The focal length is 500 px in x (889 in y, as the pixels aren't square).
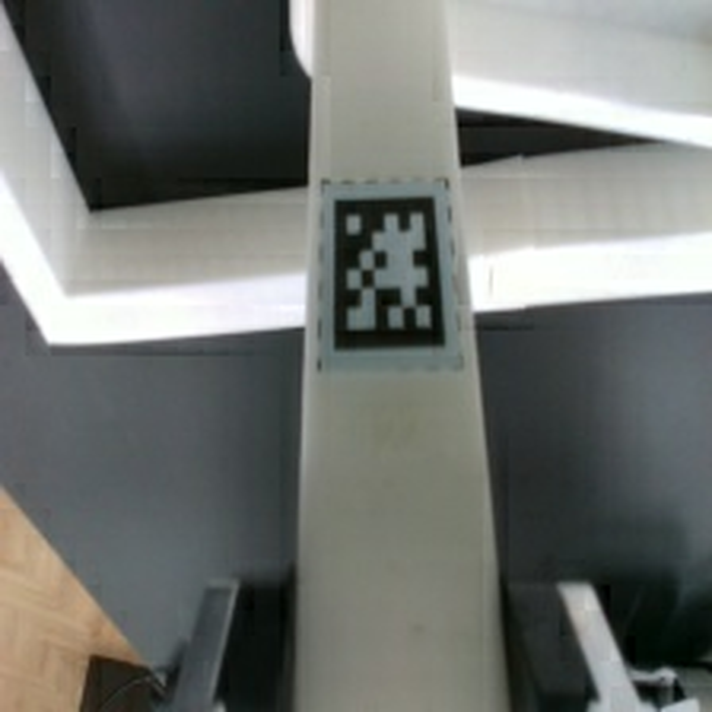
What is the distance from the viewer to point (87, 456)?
346 millimetres

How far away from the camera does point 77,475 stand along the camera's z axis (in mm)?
358

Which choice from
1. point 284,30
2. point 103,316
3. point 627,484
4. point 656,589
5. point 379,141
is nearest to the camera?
point 379,141

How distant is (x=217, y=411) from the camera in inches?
12.39

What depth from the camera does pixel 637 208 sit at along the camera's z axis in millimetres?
200

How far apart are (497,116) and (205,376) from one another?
0.609ft

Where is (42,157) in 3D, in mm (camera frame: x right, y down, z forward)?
(-133, -46, 211)

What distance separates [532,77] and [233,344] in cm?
18.1

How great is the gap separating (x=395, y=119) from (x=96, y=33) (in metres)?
0.158

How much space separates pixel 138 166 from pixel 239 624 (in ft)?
0.616

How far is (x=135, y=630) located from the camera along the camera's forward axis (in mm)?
499

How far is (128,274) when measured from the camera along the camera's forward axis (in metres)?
0.225

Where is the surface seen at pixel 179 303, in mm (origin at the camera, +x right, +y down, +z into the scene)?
(-80, -12, 222)

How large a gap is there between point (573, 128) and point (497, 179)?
0.108 feet

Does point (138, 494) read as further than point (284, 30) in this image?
Yes

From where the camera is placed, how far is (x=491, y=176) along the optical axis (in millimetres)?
215

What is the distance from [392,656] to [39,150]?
0.681 feet

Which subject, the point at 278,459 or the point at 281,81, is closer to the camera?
the point at 281,81

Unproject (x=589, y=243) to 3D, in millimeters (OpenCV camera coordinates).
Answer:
(89, -24, 197)

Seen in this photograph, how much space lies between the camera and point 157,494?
14.42 inches

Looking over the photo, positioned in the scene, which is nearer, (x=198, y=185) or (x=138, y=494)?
(x=198, y=185)

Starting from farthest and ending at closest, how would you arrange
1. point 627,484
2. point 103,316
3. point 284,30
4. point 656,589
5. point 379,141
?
point 656,589 > point 627,484 > point 103,316 > point 284,30 > point 379,141

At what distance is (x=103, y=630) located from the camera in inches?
90.25
